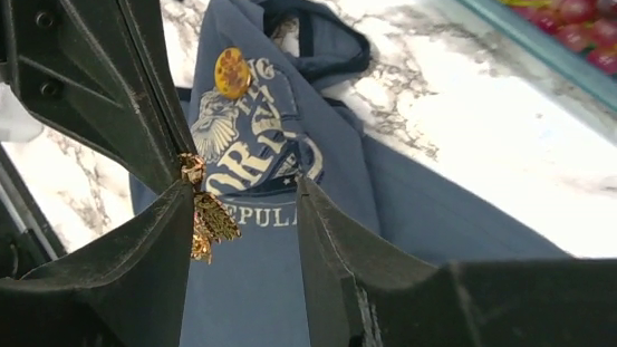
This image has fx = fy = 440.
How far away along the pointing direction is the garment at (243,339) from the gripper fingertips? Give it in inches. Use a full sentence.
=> The along-axis distance from the fingertips to the garment at (243,339) works out to 1.4 inches.
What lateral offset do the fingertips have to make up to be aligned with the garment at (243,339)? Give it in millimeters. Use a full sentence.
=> With respect to the gripper tips, the lateral displacement of the garment at (243,339) is 12 millimeters left.
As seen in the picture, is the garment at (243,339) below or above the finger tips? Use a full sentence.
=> In the picture, the garment at (243,339) is below the finger tips.
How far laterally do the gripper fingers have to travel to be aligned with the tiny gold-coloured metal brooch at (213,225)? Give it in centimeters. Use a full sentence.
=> The left-right offset of the tiny gold-coloured metal brooch at (213,225) with respect to the end effector is 1.1 centimeters left.
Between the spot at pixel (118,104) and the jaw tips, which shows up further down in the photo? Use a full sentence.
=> In the photo, the jaw tips appear further down.
